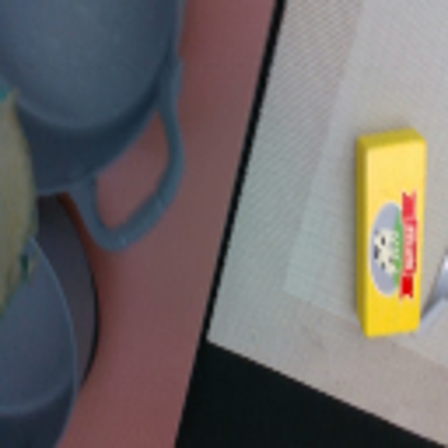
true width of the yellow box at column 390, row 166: 4 centimetres
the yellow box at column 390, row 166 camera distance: 27 centimetres
